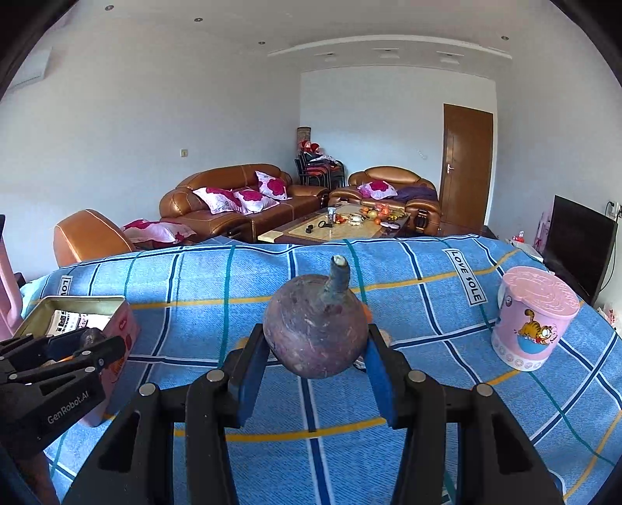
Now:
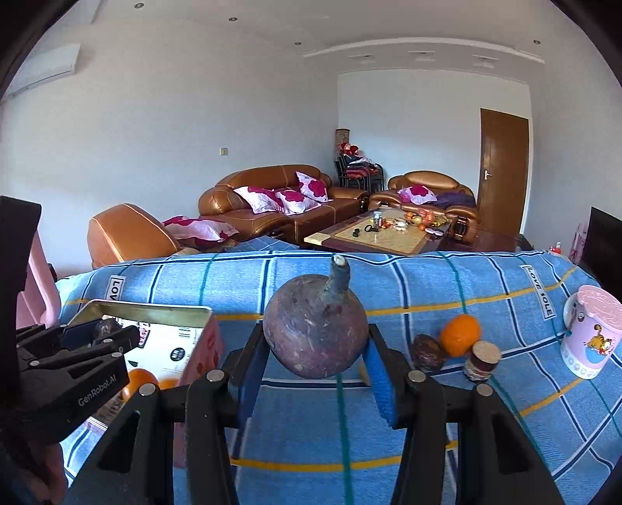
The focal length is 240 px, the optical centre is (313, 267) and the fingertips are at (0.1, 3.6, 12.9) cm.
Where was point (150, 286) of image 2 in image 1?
[90, 283]
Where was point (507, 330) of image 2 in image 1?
[419, 317]
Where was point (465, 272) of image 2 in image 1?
[366, 258]
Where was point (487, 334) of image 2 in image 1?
[391, 321]
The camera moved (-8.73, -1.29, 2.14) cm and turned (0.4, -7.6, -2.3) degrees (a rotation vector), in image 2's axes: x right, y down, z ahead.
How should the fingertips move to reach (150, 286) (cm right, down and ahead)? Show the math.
In image 1: (90, 283)
Lens distortion: too large to triangulate
Estimated depth ≈ 26.4 cm
Right of the camera ≈ -21.7 cm
Down from the camera ≈ 2.6 cm
From the fingertips = (right, down, depth) − fingertips = (-21.7, 2.6, 26.4) − (0.1, 3.6, 12.9) = (-21.8, -1.0, 13.5) cm
Between the fingers? no
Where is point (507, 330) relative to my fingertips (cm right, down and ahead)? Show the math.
In image 1: (419, 317)
Lens distortion: too large to triangulate
Estimated depth ≈ 21.6 cm
Right of the camera ≈ 24.0 cm
Down from the camera ≈ 7.8 cm
From the fingertips = (right, down, depth) − fingertips = (24.0, 7.8, 21.6) − (0.1, 3.6, 12.9) = (23.9, 4.2, 8.7) cm
Between the fingers? no
